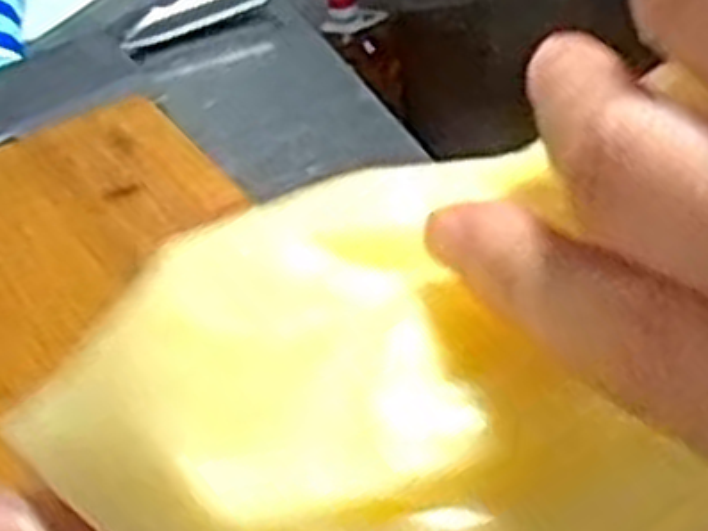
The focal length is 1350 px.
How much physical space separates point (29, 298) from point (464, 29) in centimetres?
195.8

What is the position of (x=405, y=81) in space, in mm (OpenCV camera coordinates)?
(91, -326, 2390)

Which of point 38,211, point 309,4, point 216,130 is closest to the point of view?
point 38,211

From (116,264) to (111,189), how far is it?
0.058 metres

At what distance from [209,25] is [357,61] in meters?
1.476

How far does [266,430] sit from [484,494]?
29 mm

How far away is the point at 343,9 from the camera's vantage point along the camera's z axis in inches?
93.86

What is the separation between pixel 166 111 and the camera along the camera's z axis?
75.1 centimetres

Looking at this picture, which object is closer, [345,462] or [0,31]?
[345,462]

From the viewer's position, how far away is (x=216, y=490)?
6.64 inches

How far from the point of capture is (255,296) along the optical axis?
0.189m

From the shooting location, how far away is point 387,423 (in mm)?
171

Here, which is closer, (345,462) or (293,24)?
(345,462)

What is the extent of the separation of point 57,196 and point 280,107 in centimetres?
15.9

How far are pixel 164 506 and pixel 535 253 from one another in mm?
58

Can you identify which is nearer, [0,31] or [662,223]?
[662,223]

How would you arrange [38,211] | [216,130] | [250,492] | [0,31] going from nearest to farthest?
[250,492], [38,211], [216,130], [0,31]

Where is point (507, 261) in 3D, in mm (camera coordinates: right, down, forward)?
(19, -1, 167)

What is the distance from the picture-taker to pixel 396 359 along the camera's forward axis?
0.585 feet

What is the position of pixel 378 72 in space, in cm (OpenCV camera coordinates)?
(4.4, -33.9, 236.4)

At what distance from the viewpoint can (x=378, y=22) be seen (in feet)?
7.765

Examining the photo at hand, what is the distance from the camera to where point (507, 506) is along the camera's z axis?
0.166 meters

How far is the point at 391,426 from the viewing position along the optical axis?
0.561ft
